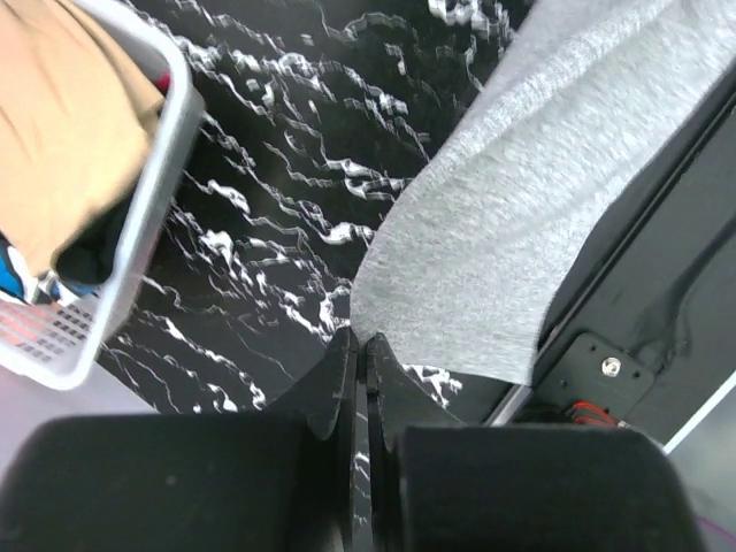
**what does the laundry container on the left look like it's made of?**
It looks like white plastic.

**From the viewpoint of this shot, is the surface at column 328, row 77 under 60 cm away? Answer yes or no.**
yes

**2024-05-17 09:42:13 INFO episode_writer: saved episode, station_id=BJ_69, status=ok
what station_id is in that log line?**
The station_id is BJ_69.

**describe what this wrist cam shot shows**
A dark gripper holds the edge of a grey cloth over a black surface with white marbling, with a white basket of fabric items at the upper left.

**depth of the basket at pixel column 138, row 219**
The camera is 38.3 cm from the basket at pixel column 138, row 219.

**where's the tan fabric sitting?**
in the white plastic basket

